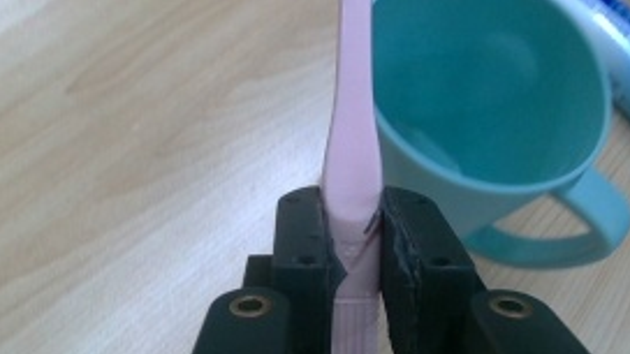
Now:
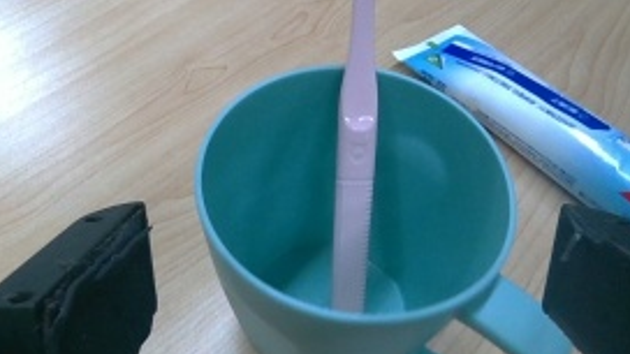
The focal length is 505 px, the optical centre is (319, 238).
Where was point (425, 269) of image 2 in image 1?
[494, 156]
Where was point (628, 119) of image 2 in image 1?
out of view
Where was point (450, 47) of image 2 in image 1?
out of view
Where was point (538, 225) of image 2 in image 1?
hidden
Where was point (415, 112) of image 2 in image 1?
[522, 15]
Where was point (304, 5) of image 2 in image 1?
out of view
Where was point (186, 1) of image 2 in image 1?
out of view
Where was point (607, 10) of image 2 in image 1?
out of view
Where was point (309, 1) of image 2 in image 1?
out of view
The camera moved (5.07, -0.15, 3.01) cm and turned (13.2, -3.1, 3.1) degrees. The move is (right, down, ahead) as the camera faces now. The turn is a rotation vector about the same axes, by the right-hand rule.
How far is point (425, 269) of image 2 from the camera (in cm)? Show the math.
Match in image 1: (494, 156)
Lens distortion: small
With the camera's turn undone = (494, 156) rotated by (-13.2, 3.1, -3.1) degrees = (521, 262)
Parallax in x = 521 − 425 = 96 px
Pixels from centre = 521 − 319 = 202 px
Depth = (focal length × move right − pixels from centre × move ahead) / parallax = (505 × 5.07 − 202 × 3.01) / 96 = (2560.35 − 608.02) / 96 = 1952.33 / 96 = 20.3 cm
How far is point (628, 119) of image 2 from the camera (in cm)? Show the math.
Match in image 1: out of view, so can't triangulate
Estimated depth ≈ 30.1 cm
